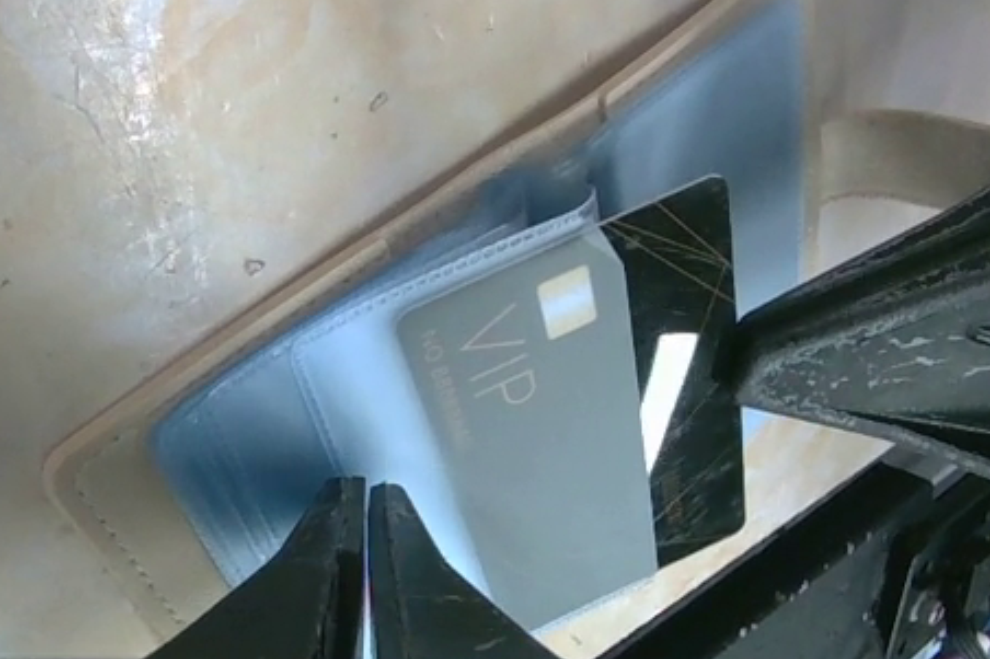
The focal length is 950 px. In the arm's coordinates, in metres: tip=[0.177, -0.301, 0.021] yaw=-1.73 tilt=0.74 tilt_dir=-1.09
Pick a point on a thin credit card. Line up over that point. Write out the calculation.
Thin credit card: pixel (520, 340)
Spot straight below the gripper: (331, 487)
Offset right in the picture ≈ 0.026 m
Offset up in the picture ≈ 0.025 m
Picture right, in the arm's axes = (cos(yaw), sin(yaw)) = (cos(-1.73), sin(-1.73)) = (-0.159, -0.987)
Picture up, in the arm's axes = (-sin(yaw), cos(yaw)) = (0.987, -0.159)
Move = offset right × picture right + offset up × picture up = 0.026 × (-0.159, -0.987) + 0.025 × (0.987, -0.159) = (0.021, -0.030) m
Goal = tip + move = (0.177, -0.301) + (0.021, -0.030) = (0.198, -0.331) m
Distance to move = √(0.021² + (-0.030)²) = 0.037 m
Lined up to begin with (within 0.02 m)? 0.037 ≥ 0.02, so no
